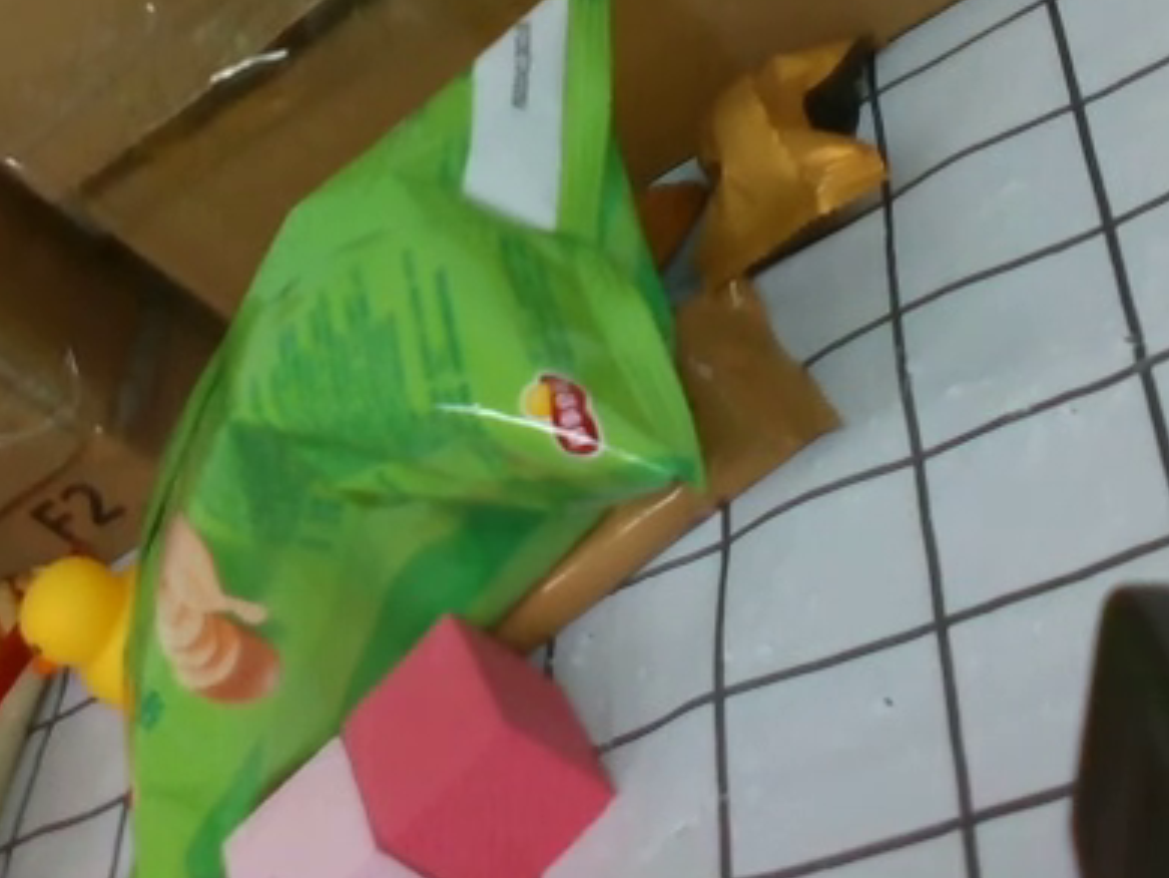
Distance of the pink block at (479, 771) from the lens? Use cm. 36.0 cm
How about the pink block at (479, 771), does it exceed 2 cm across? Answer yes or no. Yes
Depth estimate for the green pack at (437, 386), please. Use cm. 33.2 cm
